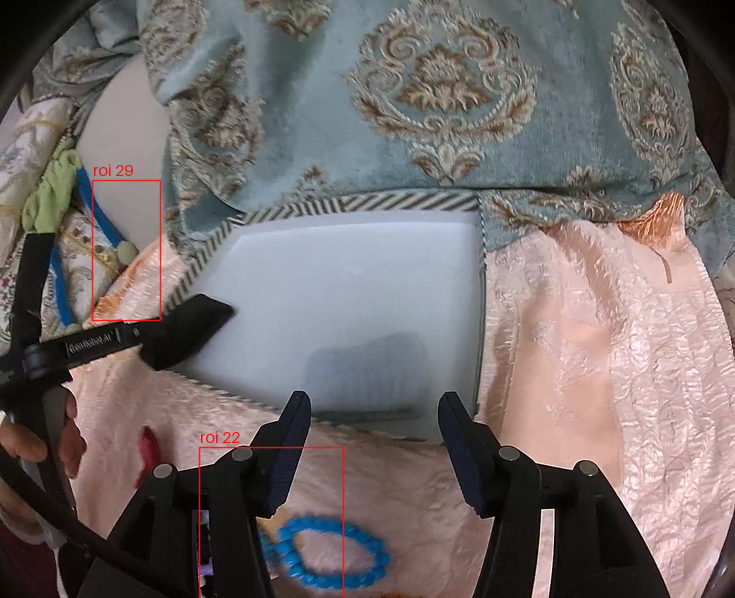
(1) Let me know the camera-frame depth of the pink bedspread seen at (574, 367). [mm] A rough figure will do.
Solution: 166
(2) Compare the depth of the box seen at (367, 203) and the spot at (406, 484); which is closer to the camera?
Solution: spot at (406, 484)
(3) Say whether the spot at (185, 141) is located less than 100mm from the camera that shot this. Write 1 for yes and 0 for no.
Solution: 0
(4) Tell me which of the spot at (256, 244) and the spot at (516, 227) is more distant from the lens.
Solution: spot at (256, 244)
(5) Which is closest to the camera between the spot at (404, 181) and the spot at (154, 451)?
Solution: spot at (154, 451)
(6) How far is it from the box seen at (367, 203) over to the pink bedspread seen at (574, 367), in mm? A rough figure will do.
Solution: 253
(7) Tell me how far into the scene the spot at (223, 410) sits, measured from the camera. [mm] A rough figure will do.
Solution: 211
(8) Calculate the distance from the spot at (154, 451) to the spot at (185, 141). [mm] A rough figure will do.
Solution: 394
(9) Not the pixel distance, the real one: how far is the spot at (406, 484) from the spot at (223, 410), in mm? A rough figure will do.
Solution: 160
